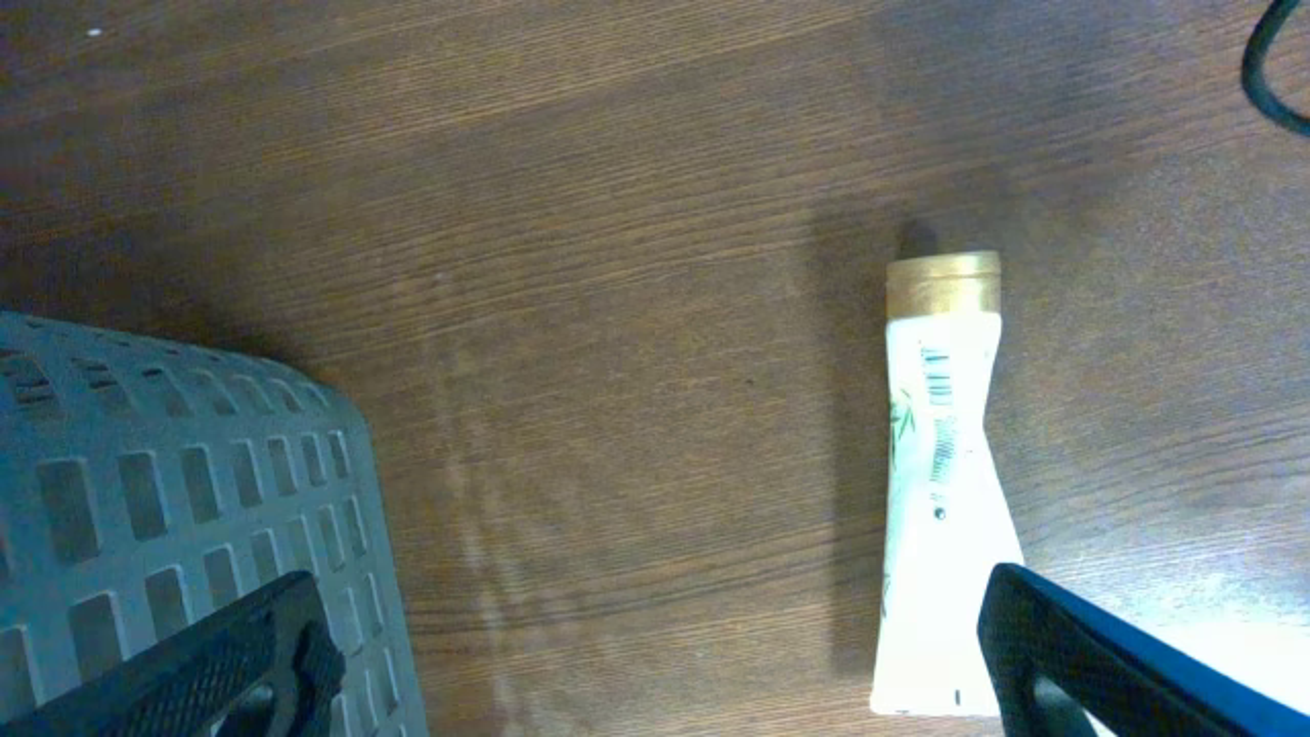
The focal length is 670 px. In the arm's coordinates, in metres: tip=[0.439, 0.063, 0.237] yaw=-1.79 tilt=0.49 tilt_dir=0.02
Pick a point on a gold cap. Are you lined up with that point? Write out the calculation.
Gold cap: at (948, 283)
Going straight down, the gripper lands at: (717, 447)
Offset right in the picture ≈ 0.103 m
Offset up in the picture ≈ 0.077 m
Picture right, in the arm's axes = (cos(yaw), sin(yaw)) = (cos(-1.79), sin(-1.79)) = (-0.217, -0.976)
Picture up, in the arm's axes = (-sin(yaw), cos(yaw)) = (0.976, -0.217)
Move = offset right · picture right + offset up · picture up = 0.103 · (-0.217, -0.976) + 0.077 · (0.976, -0.217) = (0.053, -0.117) m
Target = tip + move = (0.439, 0.063) + (0.053, -0.117) = (0.492, -0.054) m
Distance to move = √(0.053² + (-0.117)²) = 0.128 m
Lined up (within 0.02 m)? 0.128 ≥ 0.02, so no
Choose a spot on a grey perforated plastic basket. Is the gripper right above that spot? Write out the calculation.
Grey perforated plastic basket: at (189, 478)
Going straight down, the gripper lands at: (717, 447)
Offset right in the picture ≈ -0.165 m
Offset up in the picture ≈ 0.000 m
Picture right, in the arm's axes = (cos(yaw), sin(yaw)) = (cos(-1.79), sin(-1.79)) = (-0.217, -0.976)
Picture up, in the arm's axes = (-sin(yaw), cos(yaw)) = (0.976, -0.217)
Move = offset right · picture right + offset up · picture up = -0.165 · (-0.217, -0.976) + 0.000 · (0.976, -0.217) = (0.036, 0.161) m
Target = tip + move = (0.439, 0.063) + (0.036, 0.161) = (0.475, 0.224) m
Distance to move = √(0.036² + 0.161²) = 0.165 m
Lined up (within 0.02 m)? 0.165 ≥ 0.02, so no
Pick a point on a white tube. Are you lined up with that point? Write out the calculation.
White tube: at (952, 535)
Going straight down, the gripper lands at: (717, 447)
Offset right in the picture ≈ 0.107 m
Offset up in the picture ≈ -0.035 m
Picture right, in the arm's axes = (cos(yaw), sin(yaw)) = (cos(-1.79), sin(-1.79)) = (-0.217, -0.976)
Picture up, in the arm's axes = (-sin(yaw), cos(yaw)) = (0.976, -0.217)
Move = offset right · picture right + offset up · picture up = 0.107 · (-0.217, -0.976) + (-0.035) · (0.976, -0.217) = (-0.057, -0.097) m
Target = tip + move = (0.439, 0.063) + (-0.057, -0.097) = (0.382, -0.034) m
Distance to move = √((-0.057)² + (-0.097)²) = 0.113 m
Lined up (within 0.02 m)? 0.113 ≥ 0.02, so no
